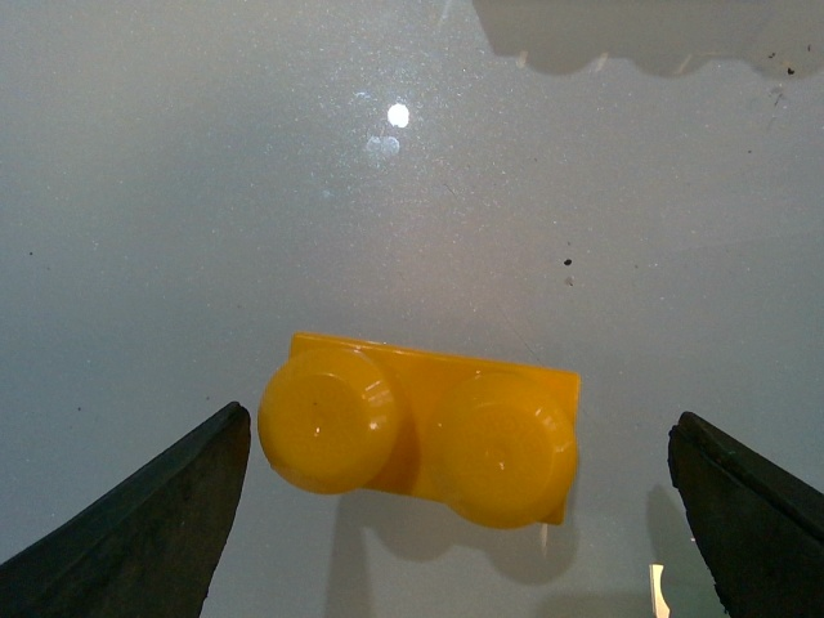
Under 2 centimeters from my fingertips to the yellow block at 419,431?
yes
